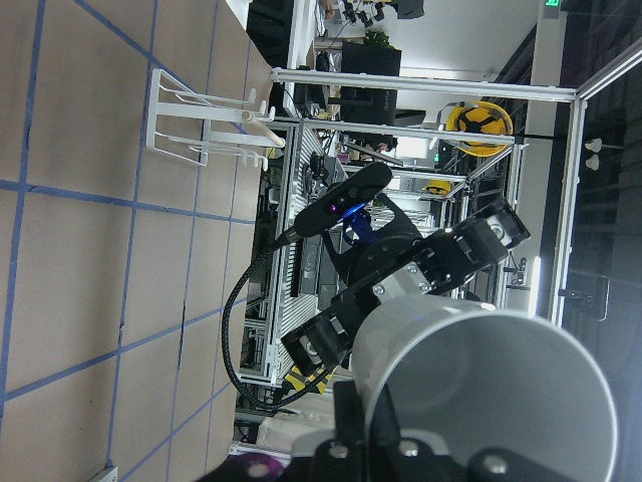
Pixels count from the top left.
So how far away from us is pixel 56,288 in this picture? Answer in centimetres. Depth: 59.4 cm.
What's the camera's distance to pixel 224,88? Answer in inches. Pixel 224,88 sits about 42.2 in away.
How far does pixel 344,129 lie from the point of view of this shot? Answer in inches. 81.3 in, roughly.
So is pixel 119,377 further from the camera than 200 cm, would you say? no
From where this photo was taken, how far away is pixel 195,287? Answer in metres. Roughly 1.034 m.
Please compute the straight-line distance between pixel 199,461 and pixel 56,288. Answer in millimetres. The distance is about 782 mm.
